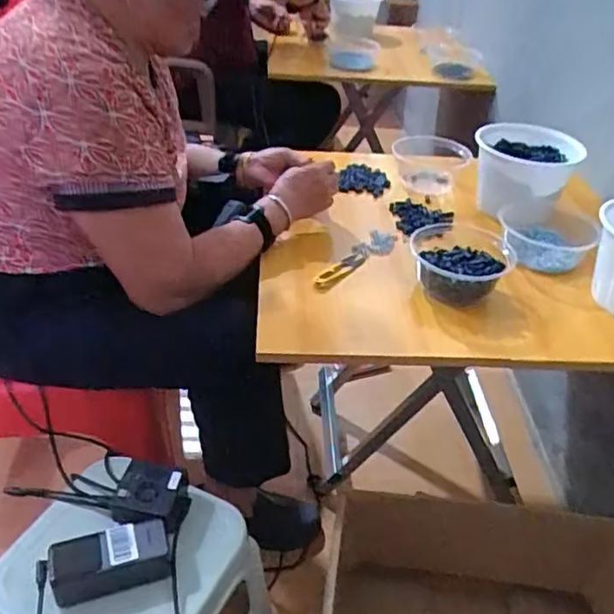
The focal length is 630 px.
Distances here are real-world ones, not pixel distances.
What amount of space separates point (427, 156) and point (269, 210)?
39.8cm

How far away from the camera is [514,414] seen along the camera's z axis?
1257mm

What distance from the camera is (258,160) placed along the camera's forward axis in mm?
1136

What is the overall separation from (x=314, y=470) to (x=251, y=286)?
535mm

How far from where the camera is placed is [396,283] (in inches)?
36.83

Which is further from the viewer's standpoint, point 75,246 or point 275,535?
point 275,535

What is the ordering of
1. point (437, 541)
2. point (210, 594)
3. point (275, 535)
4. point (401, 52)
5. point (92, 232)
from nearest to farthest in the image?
point (210, 594)
point (92, 232)
point (437, 541)
point (275, 535)
point (401, 52)

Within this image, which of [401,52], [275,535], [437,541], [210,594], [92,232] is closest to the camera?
[210,594]

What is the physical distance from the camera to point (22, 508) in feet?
3.67

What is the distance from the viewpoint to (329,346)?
792 millimetres

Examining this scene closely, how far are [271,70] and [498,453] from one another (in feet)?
4.22

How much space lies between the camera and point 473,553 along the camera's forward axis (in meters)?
0.98

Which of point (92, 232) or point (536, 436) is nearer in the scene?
point (92, 232)

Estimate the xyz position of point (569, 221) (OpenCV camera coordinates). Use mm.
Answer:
(473, -154, 1133)

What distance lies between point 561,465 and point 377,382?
17.94 inches

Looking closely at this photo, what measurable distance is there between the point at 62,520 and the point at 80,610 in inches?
5.05

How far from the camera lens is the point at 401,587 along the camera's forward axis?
1020 mm

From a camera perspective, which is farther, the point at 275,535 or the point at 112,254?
the point at 275,535

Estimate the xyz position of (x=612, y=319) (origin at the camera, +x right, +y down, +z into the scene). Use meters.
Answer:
(0.407, 0.017, 0.837)

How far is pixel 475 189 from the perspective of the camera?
1.07 m

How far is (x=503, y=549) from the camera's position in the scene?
96.4 centimetres

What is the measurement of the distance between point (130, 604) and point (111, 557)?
0.06 meters

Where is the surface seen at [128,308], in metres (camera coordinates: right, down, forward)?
(-0.246, 0.002, 0.866)
